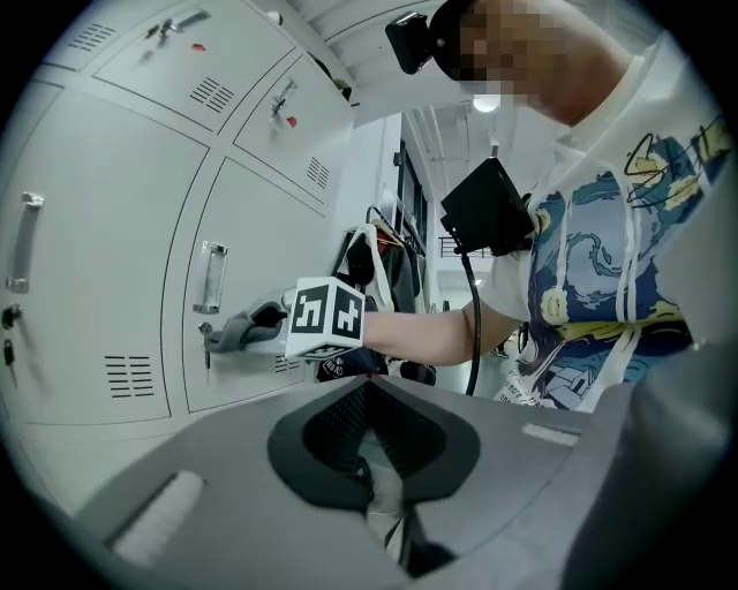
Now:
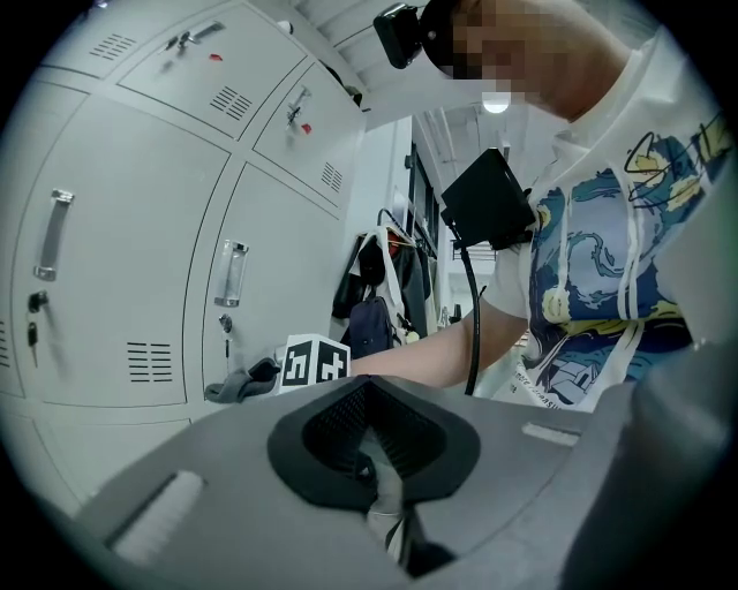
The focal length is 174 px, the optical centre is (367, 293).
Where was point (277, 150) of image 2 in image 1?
[259, 144]
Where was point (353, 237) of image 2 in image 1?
[341, 235]
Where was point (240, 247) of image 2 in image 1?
[220, 249]
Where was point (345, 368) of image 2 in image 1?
moved
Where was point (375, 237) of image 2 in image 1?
[363, 235]
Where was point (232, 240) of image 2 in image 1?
[211, 242]
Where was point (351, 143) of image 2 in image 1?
[338, 138]
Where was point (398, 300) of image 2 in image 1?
[388, 298]
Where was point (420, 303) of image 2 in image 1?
[410, 301]
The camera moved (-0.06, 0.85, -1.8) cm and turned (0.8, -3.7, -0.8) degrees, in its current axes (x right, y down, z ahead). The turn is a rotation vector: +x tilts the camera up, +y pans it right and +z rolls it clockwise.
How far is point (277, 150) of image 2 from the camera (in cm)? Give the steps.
In image 1: (259, 144)
Lens distortion: too large to triangulate
Depth by eye ~ 27.5 cm
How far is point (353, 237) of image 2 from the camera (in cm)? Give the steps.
In image 1: (341, 235)
Lens distortion: small
Without the rotation = (341, 235) rotated by (-0.8, 3.7, 0.8) degrees = (353, 238)
Shift in y = 238 - 237 = 1 px, too small to triangulate
Depth by eye ~ 126.3 cm
